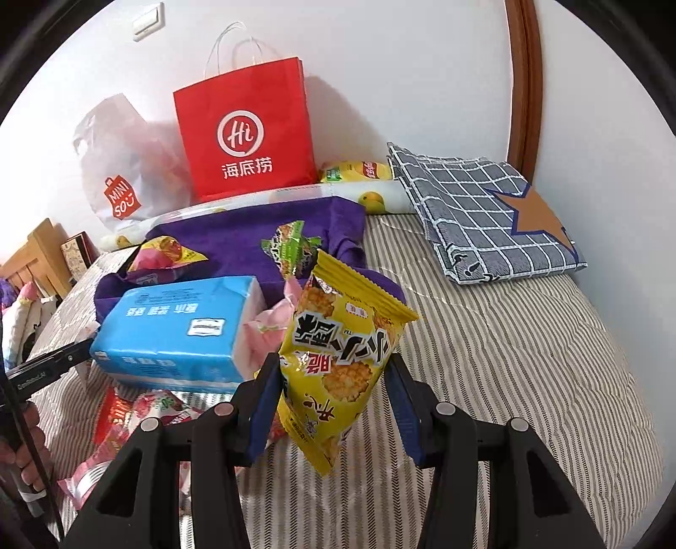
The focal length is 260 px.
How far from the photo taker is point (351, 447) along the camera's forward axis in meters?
0.150

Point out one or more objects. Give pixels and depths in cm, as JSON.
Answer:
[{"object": "yellow packet", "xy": [340, 359], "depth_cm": 9.7}]

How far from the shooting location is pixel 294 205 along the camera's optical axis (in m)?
0.382

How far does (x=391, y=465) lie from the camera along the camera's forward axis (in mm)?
138

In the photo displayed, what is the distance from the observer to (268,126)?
347 mm

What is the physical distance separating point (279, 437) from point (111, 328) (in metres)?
0.171

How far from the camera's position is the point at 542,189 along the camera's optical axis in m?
0.401

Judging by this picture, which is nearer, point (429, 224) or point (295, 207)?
point (429, 224)

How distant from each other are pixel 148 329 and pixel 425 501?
22.8 centimetres

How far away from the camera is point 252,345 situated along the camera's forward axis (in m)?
0.179

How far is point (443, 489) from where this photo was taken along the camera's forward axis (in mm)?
44

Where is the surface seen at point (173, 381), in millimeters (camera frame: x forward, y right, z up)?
(171, -128, -71)

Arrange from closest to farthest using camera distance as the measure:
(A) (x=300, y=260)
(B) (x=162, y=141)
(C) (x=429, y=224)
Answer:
(A) (x=300, y=260) < (C) (x=429, y=224) < (B) (x=162, y=141)

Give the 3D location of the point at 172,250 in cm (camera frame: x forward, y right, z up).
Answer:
(28.4, -20.6, 5.5)

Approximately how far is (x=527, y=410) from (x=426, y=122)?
53.0 centimetres

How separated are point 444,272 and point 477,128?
414 mm

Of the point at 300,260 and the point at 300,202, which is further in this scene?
the point at 300,202

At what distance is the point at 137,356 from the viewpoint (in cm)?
14.9
